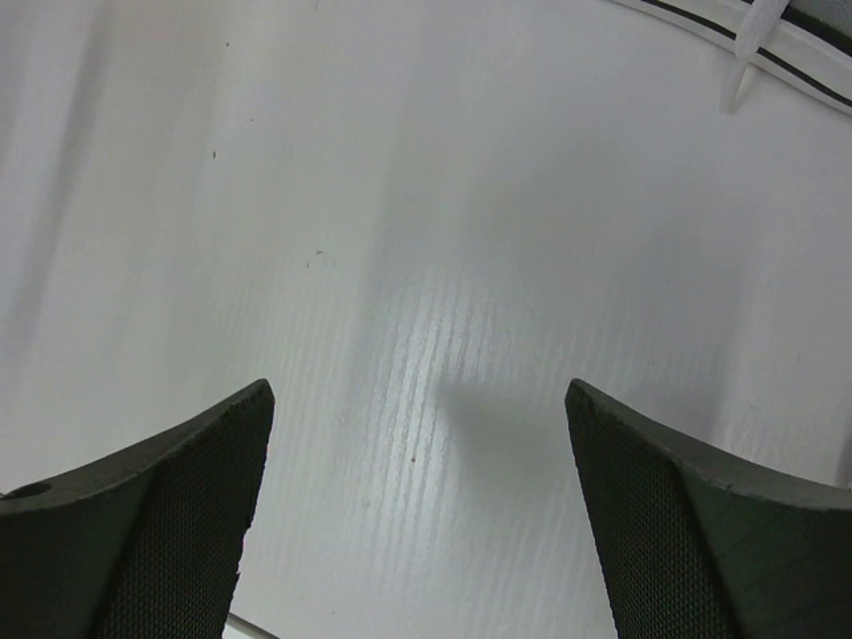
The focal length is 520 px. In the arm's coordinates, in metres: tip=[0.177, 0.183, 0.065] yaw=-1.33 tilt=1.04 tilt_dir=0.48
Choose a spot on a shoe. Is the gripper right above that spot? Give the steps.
Shoe: at (796, 40)
Spot straight below the gripper: (470, 391)
Gap right in the picture ≈ 0.109 m
Gap up in the picture ≈ 0.104 m
Picture right, in the arm's axes = (cos(yaw), sin(yaw)) = (cos(-1.33), sin(-1.33)) = (0.238, -0.971)
Picture up, in the arm's axes = (-sin(yaw), cos(yaw)) = (0.971, 0.238)
Move = gap right × picture right + gap up × picture up = 0.109 × (0.238, -0.971) + 0.104 × (0.971, 0.238) = (0.127, -0.081) m
New position = tip + move = (0.177, 0.183) + (0.127, -0.081) = (0.304, 0.102) m
Length of the move = √(0.127² + (-0.081)²) = 0.151 m
Lined up (within 0.02 m)? 0.151 ≥ 0.02, so no
